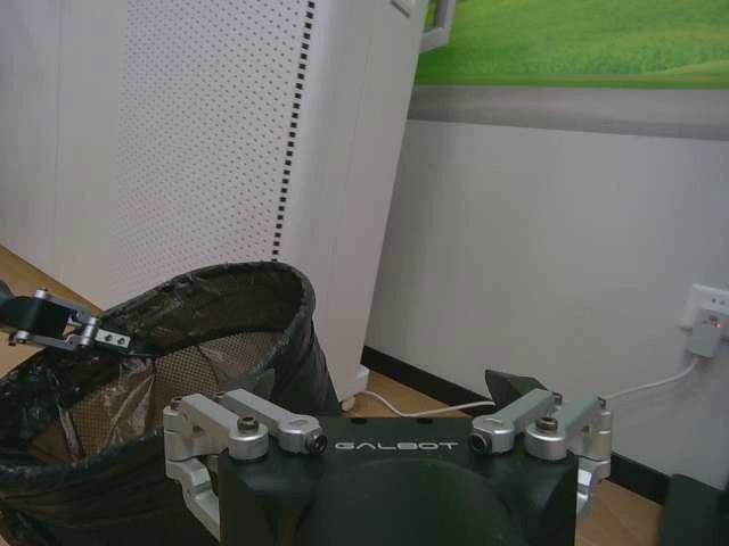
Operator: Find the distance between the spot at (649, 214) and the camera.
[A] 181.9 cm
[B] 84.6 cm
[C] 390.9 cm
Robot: B
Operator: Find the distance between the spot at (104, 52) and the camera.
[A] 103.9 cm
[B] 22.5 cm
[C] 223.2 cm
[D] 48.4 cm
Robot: A
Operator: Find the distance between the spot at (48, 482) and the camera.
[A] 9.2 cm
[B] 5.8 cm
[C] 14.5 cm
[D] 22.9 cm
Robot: D
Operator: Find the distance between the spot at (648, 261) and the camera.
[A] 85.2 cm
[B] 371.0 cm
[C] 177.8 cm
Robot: A
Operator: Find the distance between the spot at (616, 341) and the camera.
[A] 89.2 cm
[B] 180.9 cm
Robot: A
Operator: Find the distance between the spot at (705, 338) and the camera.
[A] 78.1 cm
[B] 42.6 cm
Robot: A
